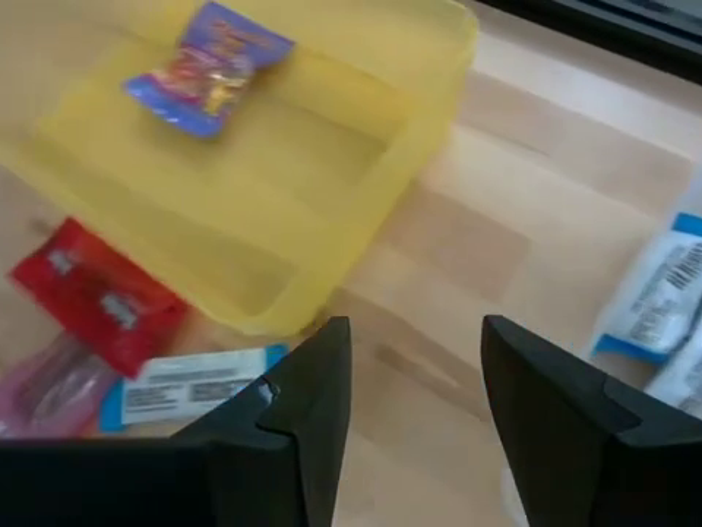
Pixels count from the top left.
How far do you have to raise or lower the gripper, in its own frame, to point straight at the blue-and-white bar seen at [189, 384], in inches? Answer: Down 3.1in
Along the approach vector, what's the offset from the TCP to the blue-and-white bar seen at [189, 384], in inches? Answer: 3.8in
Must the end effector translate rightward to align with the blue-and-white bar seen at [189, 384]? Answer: No
